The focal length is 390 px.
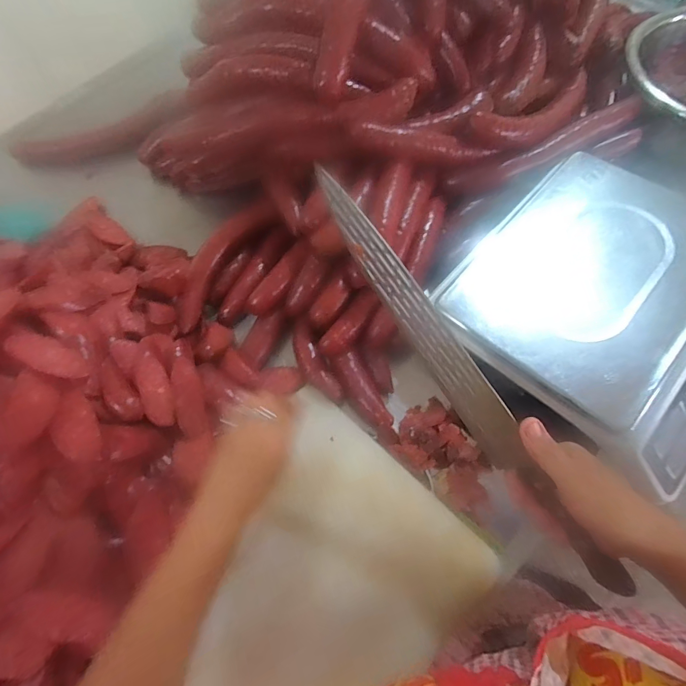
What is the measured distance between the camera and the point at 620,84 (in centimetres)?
59.8

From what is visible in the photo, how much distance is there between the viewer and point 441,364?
316 millimetres

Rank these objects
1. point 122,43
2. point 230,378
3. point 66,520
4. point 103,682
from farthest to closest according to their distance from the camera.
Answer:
point 122,43 → point 230,378 → point 66,520 → point 103,682

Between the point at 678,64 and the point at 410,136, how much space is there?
0.49 metres

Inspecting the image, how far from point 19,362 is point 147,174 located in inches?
18.70

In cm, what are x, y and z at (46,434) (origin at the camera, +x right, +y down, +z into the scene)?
(-27.4, 8.4, 35.9)

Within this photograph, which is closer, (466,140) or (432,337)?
(432,337)

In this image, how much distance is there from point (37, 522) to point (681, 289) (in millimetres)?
678

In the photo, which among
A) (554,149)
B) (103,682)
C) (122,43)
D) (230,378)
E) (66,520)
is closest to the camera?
(103,682)

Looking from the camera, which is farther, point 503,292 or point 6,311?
point 503,292

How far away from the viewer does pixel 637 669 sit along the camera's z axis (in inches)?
8.08

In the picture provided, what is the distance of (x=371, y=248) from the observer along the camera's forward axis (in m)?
0.30

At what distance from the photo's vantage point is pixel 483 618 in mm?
369

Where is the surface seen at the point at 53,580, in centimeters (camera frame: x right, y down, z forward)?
(-26.6, 21.8, 35.6)

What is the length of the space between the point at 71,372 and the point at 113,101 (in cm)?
84.9

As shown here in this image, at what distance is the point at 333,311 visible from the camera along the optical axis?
48.6 cm

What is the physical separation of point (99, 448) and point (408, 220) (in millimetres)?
417

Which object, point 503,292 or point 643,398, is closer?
point 643,398

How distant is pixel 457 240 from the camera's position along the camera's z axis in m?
0.53

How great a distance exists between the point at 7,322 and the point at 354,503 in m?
0.40

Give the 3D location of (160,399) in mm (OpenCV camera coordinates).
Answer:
(-195, 60, 414)

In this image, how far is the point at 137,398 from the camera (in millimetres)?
400

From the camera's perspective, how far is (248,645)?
388mm
